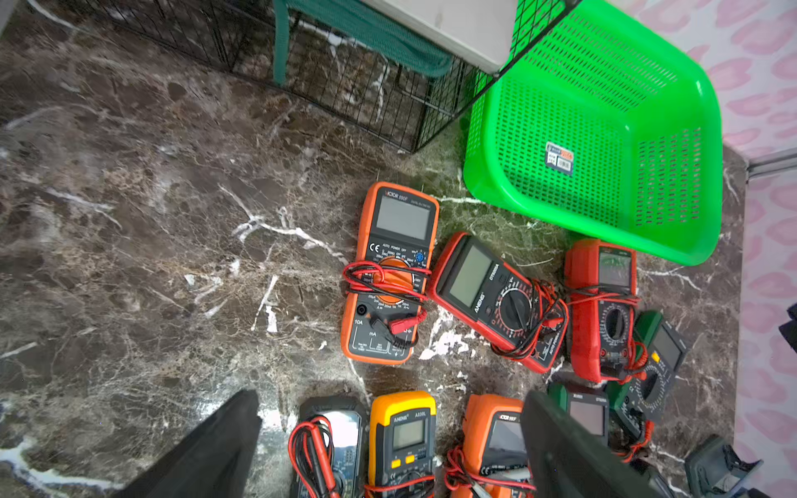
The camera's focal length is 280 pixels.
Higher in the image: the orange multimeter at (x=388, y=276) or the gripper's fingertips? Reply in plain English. In the image, the orange multimeter at (x=388, y=276) appears higher than the gripper's fingertips.
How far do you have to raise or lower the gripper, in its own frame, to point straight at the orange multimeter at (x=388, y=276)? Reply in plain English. The gripper's vertical error to the orange multimeter at (x=388, y=276), expressed in its own frame, is 6.0 centimetres down.
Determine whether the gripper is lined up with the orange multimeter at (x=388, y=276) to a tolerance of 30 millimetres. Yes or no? No.
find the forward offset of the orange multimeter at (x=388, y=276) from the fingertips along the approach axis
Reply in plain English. Depth-wise, along the approach, the orange multimeter at (x=388, y=276) lies in front of the fingers by 17.2 centimetres.
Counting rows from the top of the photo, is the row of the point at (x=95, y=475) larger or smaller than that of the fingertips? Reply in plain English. The row number is larger for the point at (x=95, y=475).
